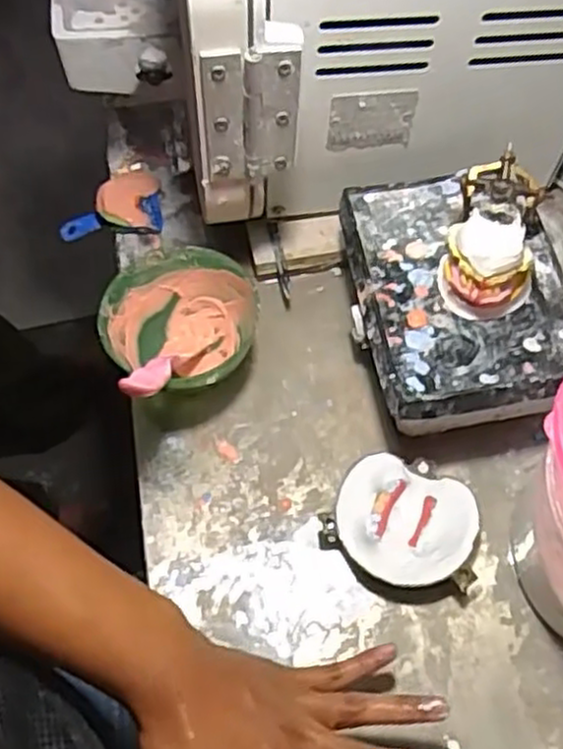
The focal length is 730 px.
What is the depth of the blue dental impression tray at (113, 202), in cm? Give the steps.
Edge pixels: (59, 229), (163, 218)
True size ≈ 10.2 cm
Apparent size = √((163 − 59)² + (229 − 218)²) = 105 px
Distance = focal length × true size / apparent size = 730 × 10.2 / 105 = 70.9 cm
